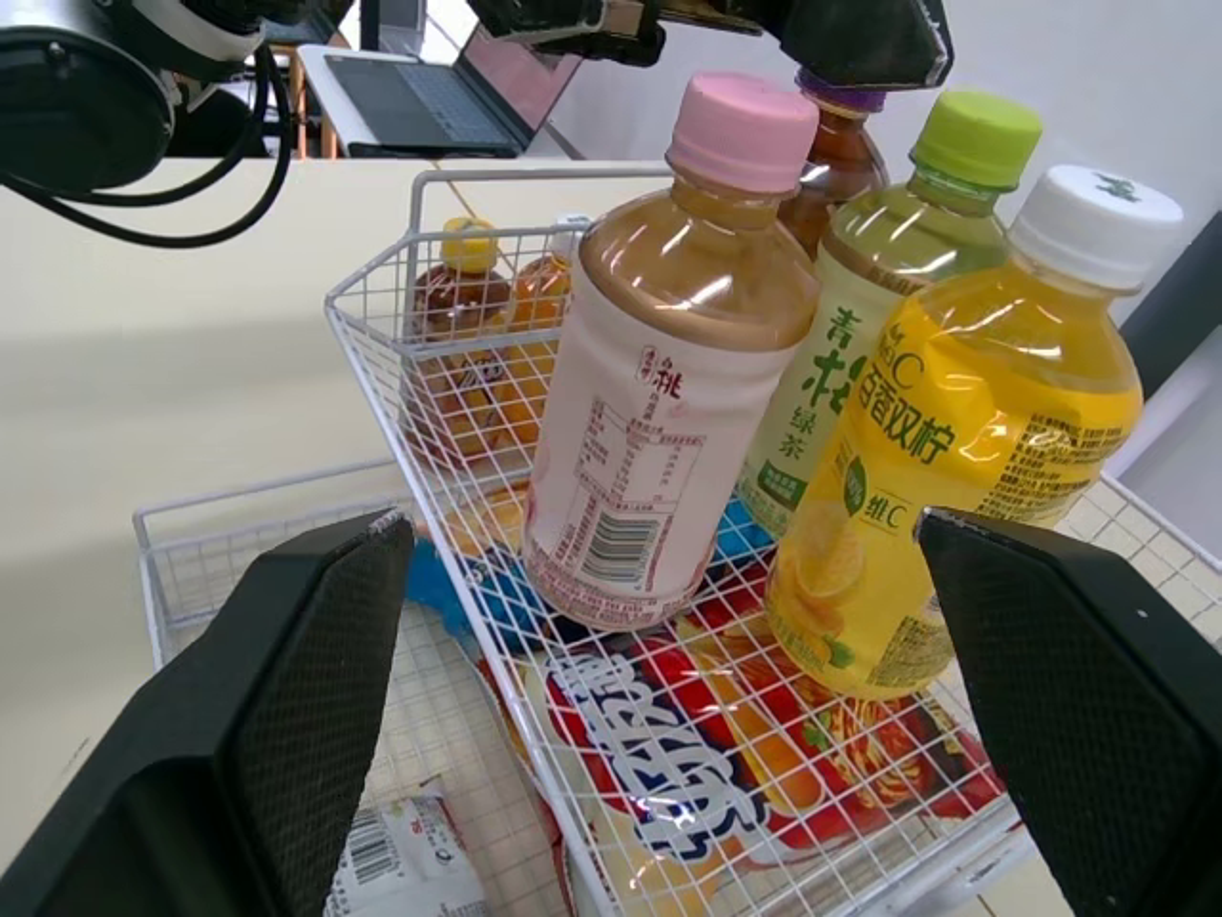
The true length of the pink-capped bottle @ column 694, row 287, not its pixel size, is 0.158 metres.
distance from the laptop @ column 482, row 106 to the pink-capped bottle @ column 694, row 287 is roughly 1.098 metres
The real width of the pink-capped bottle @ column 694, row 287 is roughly 0.056 metres.
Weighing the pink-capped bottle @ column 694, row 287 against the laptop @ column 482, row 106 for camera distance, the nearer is the pink-capped bottle.
